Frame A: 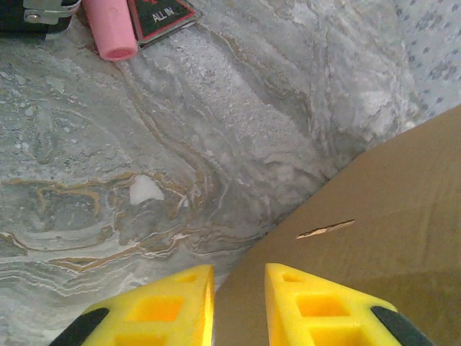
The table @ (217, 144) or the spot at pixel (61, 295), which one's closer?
The spot at pixel (61, 295)

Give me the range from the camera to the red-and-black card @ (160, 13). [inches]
About 7.7 inches

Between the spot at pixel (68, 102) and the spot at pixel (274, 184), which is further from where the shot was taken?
The spot at pixel (274, 184)

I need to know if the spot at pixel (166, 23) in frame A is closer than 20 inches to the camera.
Yes

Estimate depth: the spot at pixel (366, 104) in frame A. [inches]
About 15.6 inches

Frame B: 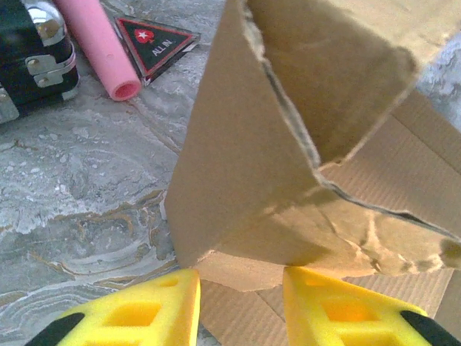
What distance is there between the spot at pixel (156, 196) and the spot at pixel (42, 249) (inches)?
About 2.6 inches

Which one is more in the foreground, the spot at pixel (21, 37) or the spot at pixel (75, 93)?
The spot at pixel (21, 37)

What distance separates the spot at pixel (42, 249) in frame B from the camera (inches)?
About 6.0 inches

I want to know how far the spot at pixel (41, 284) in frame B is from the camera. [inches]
About 5.7 inches

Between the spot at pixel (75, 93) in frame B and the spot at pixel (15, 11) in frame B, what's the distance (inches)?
About 2.2 inches

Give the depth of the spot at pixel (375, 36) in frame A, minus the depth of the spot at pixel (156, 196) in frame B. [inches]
11.3 inches

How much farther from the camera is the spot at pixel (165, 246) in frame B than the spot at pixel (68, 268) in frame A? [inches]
1.1 inches

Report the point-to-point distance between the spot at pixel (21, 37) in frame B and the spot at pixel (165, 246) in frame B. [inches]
About 5.0 inches

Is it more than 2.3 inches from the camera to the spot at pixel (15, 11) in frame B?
Yes

